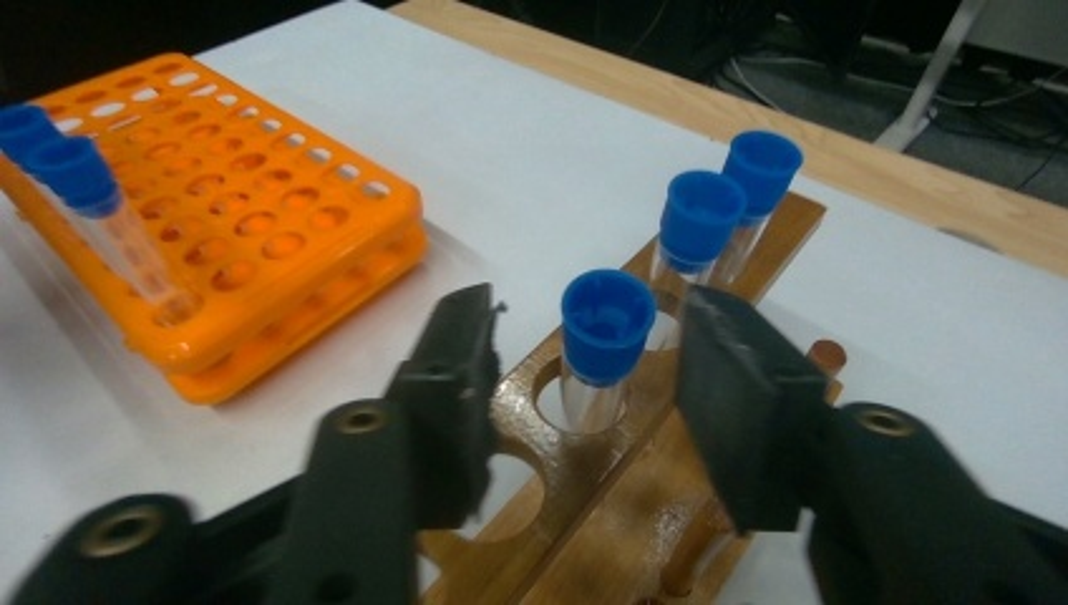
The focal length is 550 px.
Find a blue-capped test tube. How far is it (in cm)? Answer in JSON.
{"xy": [64, 162], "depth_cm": 14.8}
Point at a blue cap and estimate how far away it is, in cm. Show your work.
Position in the image: (610, 306)
Edges: (565, 327), (648, 327)
Size in the image = 648 − 565 = 83 px
True size ≈ 1.2 cm
Depth = focal length × true size ÷ size in the image = 550 × 1.2 ÷ 83 = 8.0 cm
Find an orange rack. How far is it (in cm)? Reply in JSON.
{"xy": [283, 220], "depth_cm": 23.4}
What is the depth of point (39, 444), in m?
0.219
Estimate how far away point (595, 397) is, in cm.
10.3
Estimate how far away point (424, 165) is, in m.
0.343
